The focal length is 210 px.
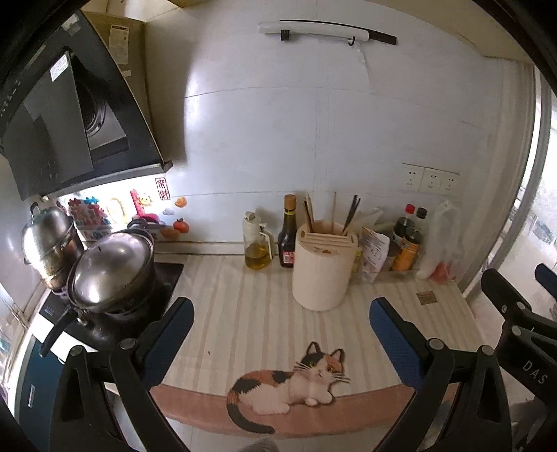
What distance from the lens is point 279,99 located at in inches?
17.40

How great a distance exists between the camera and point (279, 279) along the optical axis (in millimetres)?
645

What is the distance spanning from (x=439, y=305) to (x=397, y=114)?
2.002ft

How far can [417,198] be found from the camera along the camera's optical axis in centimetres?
60.4

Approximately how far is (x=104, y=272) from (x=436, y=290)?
103.6 cm

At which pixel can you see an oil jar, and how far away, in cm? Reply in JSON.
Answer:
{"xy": [257, 248], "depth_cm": 63.2}

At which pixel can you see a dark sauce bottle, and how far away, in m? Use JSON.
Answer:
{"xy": [287, 239], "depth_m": 0.602}

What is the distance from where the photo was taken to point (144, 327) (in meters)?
0.471

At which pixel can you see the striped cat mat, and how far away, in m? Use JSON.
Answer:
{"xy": [244, 312], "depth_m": 0.549}

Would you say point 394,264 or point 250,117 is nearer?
point 250,117

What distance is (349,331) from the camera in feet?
1.648

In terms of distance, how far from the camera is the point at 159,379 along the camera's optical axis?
0.067m

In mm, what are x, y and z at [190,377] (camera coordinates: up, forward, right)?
(-330, 389, -214)

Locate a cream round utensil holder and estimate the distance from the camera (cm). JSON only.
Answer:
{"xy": [324, 267], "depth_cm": 46.0}

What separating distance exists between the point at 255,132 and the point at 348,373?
2.084ft

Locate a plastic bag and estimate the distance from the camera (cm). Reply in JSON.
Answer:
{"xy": [440, 243], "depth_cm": 53.9}

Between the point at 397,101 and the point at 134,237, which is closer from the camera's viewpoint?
the point at 397,101

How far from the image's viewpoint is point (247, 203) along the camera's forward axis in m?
0.618

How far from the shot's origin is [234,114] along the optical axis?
18.12 inches

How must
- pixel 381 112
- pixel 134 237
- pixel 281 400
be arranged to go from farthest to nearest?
pixel 134 237 > pixel 381 112 > pixel 281 400

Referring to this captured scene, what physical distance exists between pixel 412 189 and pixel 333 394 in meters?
0.631

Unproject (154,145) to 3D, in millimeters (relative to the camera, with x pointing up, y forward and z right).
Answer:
(217, 406, -302)
